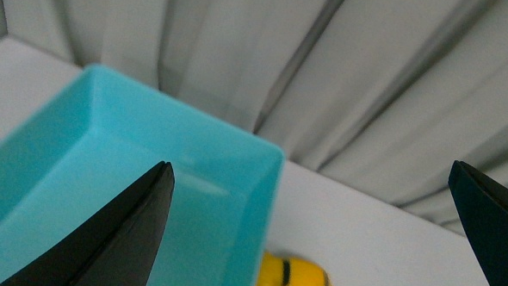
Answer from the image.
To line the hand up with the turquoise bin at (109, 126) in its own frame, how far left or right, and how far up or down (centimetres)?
21.5 left, then 18.1 down
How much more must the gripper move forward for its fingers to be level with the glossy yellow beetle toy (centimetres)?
14.3
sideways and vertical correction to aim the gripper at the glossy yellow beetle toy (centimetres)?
0.1 left, then 28.8 down
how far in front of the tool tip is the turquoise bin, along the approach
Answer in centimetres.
27.1
